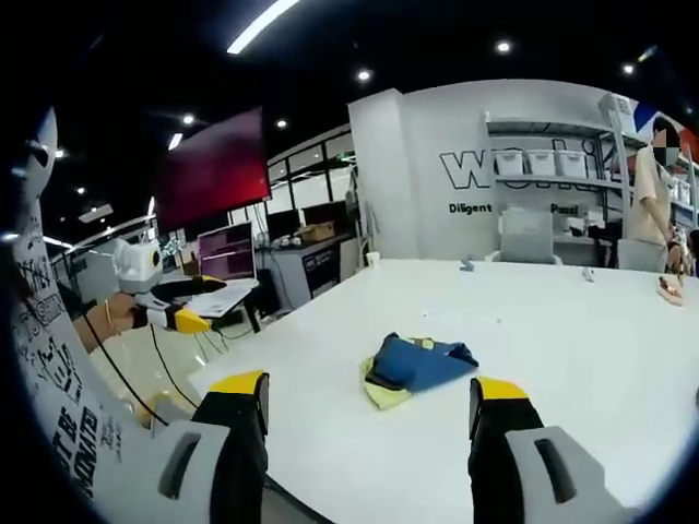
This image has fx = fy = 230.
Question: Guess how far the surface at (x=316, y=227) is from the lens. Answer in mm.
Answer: around 2545 mm

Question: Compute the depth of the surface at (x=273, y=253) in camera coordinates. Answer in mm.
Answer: around 2602 mm

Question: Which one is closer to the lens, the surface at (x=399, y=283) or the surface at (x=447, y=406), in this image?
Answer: the surface at (x=447, y=406)

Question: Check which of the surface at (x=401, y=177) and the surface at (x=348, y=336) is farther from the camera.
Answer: the surface at (x=401, y=177)

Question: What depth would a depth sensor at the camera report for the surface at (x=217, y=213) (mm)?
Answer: around 707 mm

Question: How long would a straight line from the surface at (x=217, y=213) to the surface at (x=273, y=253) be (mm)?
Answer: around 1966 mm

